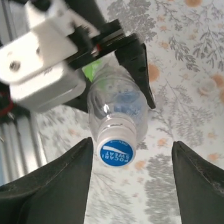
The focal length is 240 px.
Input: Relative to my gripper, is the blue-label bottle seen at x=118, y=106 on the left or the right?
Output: left
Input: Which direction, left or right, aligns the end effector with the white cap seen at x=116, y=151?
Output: left
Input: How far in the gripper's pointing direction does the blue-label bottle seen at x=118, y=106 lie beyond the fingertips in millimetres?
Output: approx. 56 mm
